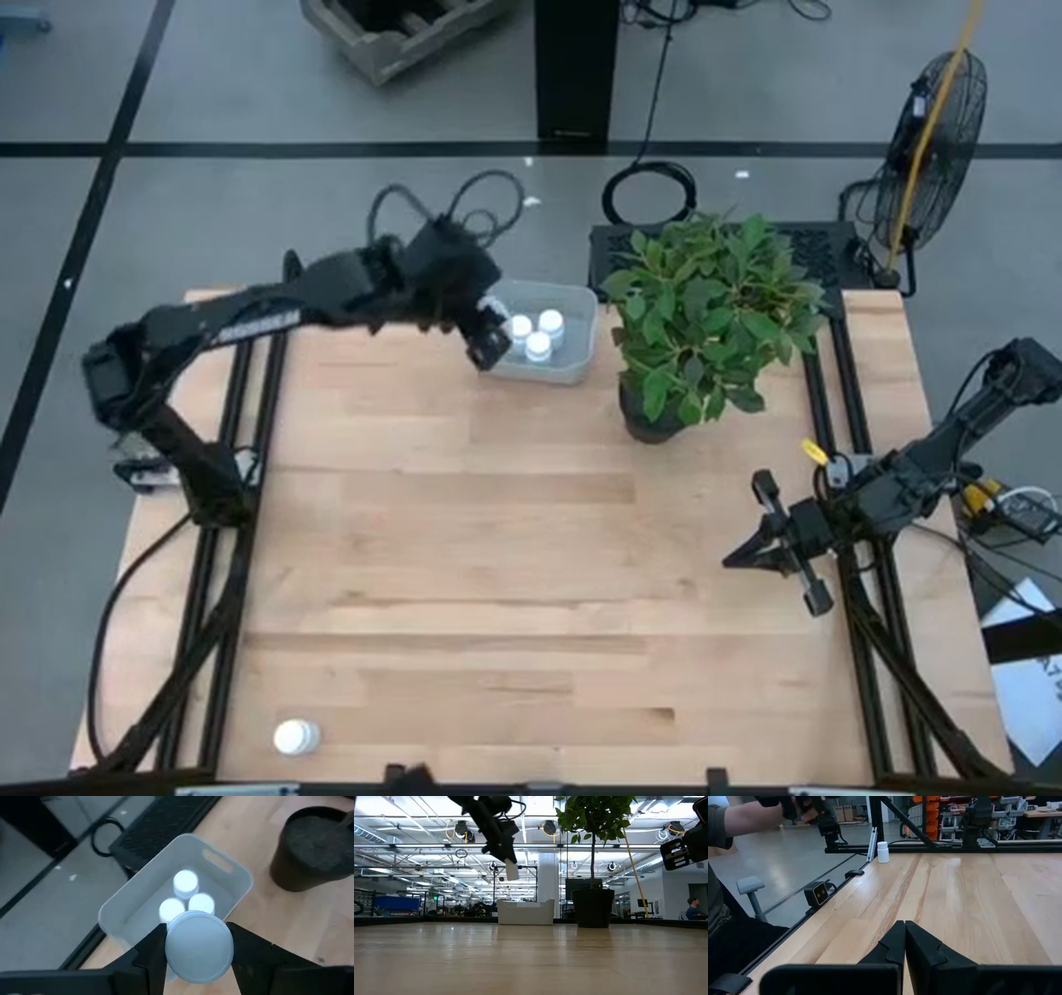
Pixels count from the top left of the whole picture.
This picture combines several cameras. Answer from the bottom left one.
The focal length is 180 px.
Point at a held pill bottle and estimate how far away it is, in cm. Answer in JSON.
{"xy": [199, 945], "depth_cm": 8.8}
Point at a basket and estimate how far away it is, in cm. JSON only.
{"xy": [145, 891], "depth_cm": 30.4}
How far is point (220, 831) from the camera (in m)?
0.383
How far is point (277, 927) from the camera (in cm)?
30.1
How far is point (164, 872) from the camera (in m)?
0.316
